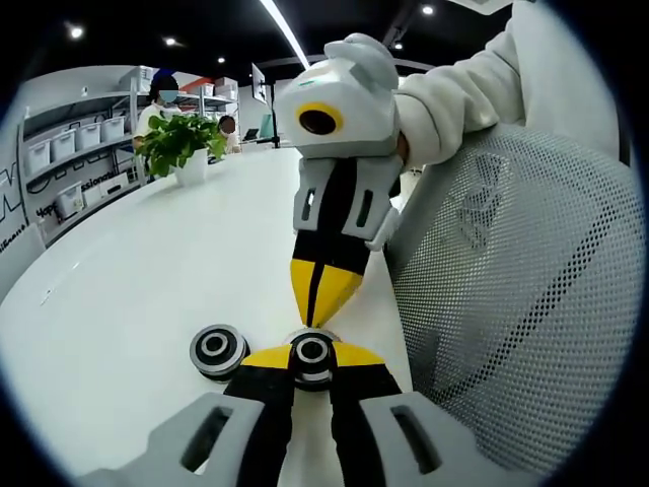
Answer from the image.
Question: At which pixel can you see a wheel, and how far away, in centimetres?
Answer: (312, 355), 12.3 cm

Question: Between the surface at (453, 280) and the surface at (385, 142), how far is it?
Answer: around 13.6 cm

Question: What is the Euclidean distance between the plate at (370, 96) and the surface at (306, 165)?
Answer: There isn't a plate in this view.

